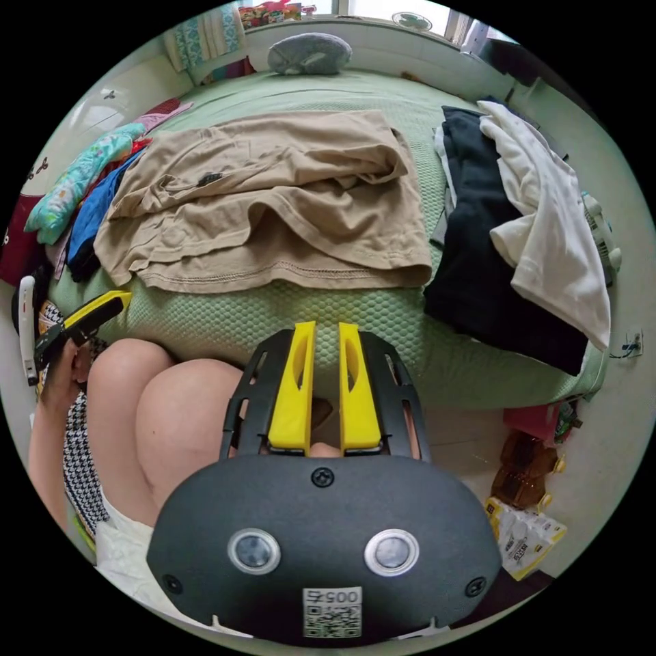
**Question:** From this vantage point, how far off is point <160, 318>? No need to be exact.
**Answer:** 178 millimetres.

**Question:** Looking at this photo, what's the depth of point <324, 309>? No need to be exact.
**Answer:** 167 millimetres.

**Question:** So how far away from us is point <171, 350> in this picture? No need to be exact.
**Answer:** 198 millimetres.

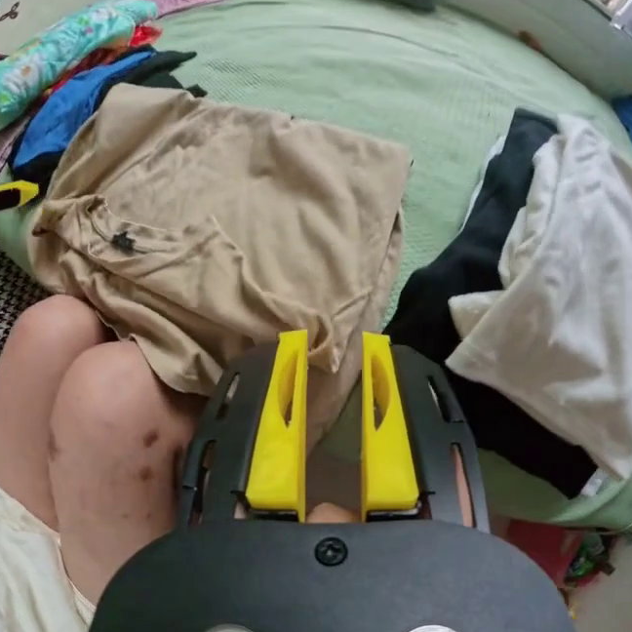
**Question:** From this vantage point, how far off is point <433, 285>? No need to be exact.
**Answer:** 182 millimetres.

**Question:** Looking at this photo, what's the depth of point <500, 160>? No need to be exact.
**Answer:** 225 millimetres.

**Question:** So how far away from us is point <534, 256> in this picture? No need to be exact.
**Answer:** 126 millimetres.

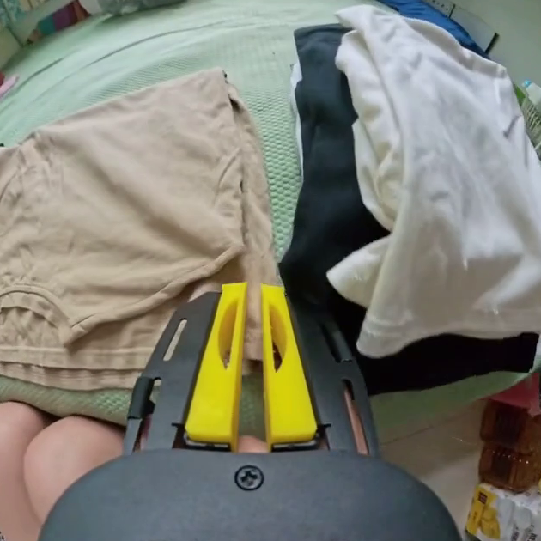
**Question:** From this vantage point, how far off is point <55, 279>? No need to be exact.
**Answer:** 190 millimetres.

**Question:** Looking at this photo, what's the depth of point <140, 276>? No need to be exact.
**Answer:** 190 millimetres.

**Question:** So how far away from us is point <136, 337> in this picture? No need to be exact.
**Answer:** 178 millimetres.

